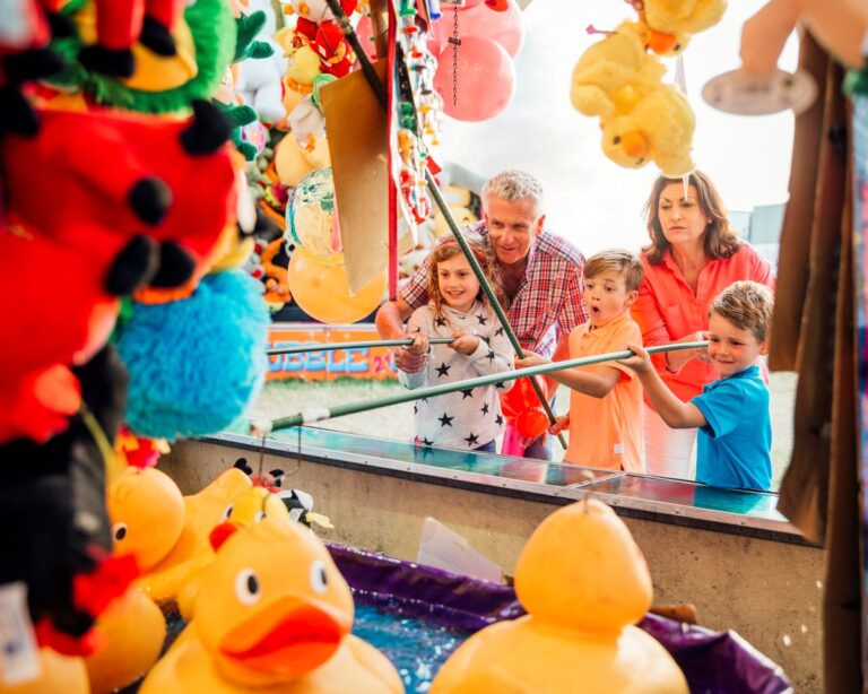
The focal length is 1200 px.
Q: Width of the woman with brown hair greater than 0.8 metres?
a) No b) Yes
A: a
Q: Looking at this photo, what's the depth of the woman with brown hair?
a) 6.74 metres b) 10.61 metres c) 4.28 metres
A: c
